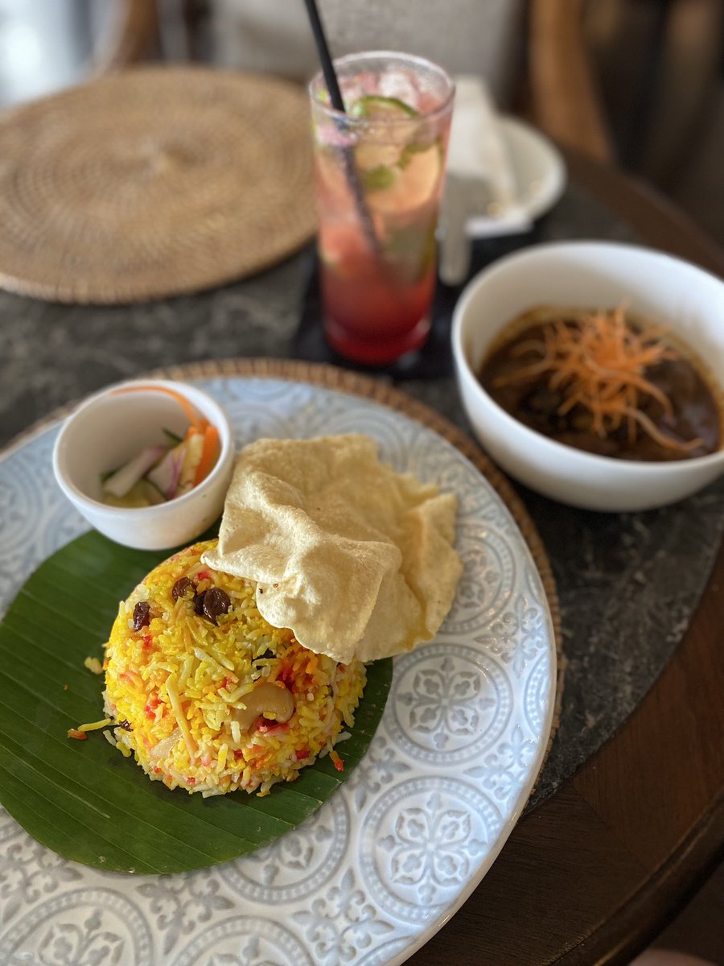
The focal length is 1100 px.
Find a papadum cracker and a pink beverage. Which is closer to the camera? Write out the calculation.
Papadum cracker: at (339, 545), depth ≈ 42.4 cm
Pink beverage: at (380, 202), depth ≈ 49.6 cm
Depths: 42.4 < 49.6
Closer to the camera: papadum cracker
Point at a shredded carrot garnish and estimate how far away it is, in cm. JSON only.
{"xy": [602, 371], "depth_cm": 50.8}
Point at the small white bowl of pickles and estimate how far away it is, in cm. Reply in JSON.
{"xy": [146, 463], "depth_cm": 47.8}
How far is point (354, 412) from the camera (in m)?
0.511
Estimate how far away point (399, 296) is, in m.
0.540
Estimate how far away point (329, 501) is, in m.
0.454
